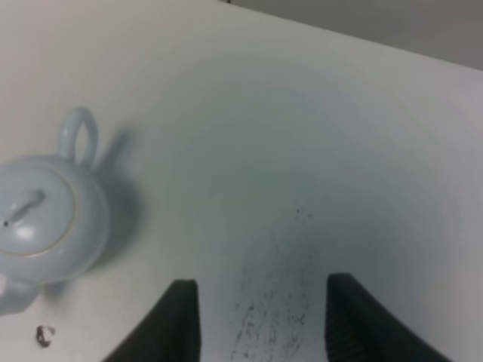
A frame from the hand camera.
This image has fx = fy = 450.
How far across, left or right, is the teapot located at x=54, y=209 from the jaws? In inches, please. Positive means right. -3.8
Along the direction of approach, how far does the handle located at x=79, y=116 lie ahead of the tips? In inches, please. 6.7
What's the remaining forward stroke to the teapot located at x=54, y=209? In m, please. 0.109
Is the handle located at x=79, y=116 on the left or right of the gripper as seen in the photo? left
